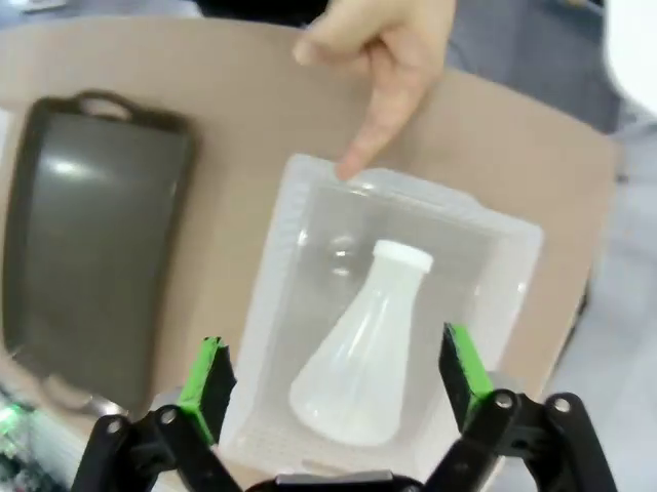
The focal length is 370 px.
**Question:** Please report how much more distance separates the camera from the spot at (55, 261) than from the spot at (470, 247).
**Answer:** 5.3 centimeters

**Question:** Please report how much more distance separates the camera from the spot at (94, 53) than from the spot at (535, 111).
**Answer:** 4.8 centimeters

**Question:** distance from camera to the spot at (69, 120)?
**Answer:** 37.2 centimeters

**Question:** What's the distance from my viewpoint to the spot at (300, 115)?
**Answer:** 34.8 centimeters

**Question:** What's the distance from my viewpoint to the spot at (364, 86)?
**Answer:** 33.7 centimeters

